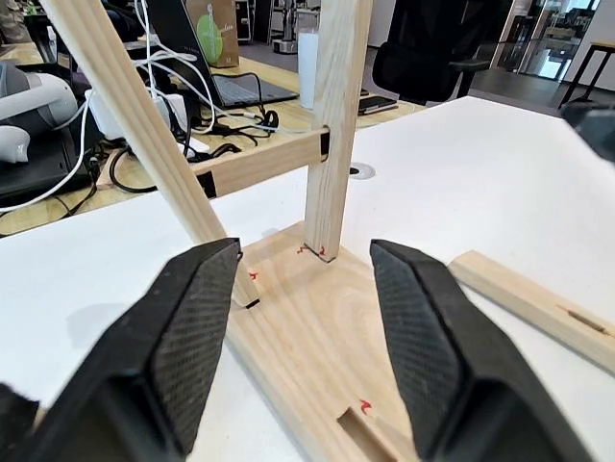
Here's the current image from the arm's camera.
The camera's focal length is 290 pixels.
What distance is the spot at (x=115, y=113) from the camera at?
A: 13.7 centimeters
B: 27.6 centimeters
A
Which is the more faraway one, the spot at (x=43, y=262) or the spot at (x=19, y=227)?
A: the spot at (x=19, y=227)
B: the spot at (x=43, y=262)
A
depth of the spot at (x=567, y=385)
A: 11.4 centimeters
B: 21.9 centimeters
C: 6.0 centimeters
B
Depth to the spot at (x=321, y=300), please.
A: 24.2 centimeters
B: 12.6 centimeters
A
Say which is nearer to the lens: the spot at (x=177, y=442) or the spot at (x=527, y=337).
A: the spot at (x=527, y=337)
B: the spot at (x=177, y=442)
B
